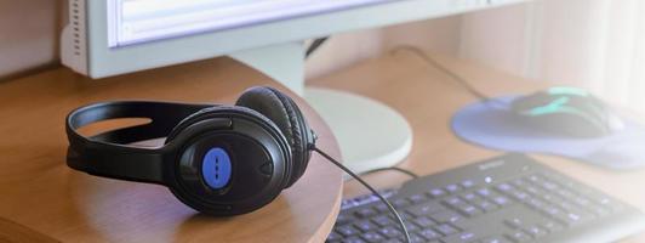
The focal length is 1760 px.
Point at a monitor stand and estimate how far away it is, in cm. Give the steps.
Pixel: (341, 111)
Edge pixels: (246, 50), (404, 157)
Size in the image = √((404 - 246)² + (157 - 50)²) = 191 px
True size ≈ 19.6 cm
Distance from the camera = focal length × true size / size in the image = 1760 × 19.6 / 191 = 180.6 cm
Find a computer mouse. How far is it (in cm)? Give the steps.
Pixel: (568, 113)
Edge pixels: (511, 105), (623, 123)
Size in the image = √((623 - 511)² + (123 - 105)²) = 113 px
True size ≈ 12.2 cm
Distance from the camera = focal length × true size / size in the image = 1760 × 12.2 / 113 = 190.0 cm
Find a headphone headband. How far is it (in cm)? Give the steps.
Pixel: (116, 141)
Edge pixels: (68, 154), (212, 105)
Size in the image = √((212 - 68)² + (154 - 105)²) = 152 px
True size ≈ 12.1 cm
Distance from the camera = focal length × true size / size in the image = 1760 × 12.1 / 152 = 140.1 cm
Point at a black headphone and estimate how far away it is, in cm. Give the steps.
Pixel: (201, 147)
Edge pixels: (70, 142), (308, 152)
Size in the image = √((308 - 70)² + (152 - 142)²) = 238 px
True size ≈ 18.7 cm
Distance from the camera = focal length × true size / size in the image = 1760 × 18.7 / 238 = 138.3 cm
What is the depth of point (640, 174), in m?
1.799
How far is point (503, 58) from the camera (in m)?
2.161
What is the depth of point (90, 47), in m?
1.535
